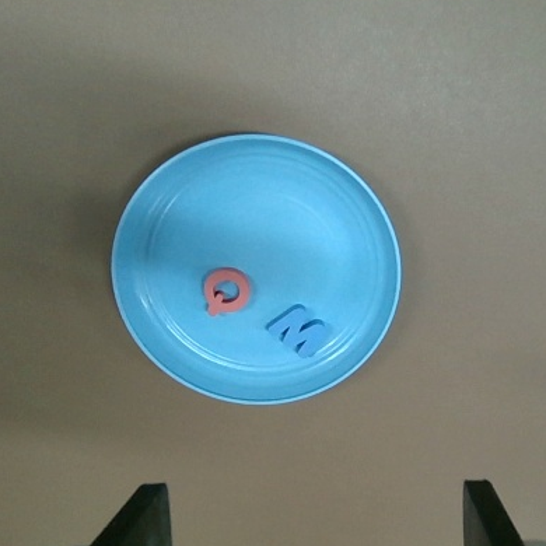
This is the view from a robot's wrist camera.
estimated width of the blue plate - 20 cm
measured depth of the blue plate - 38 cm
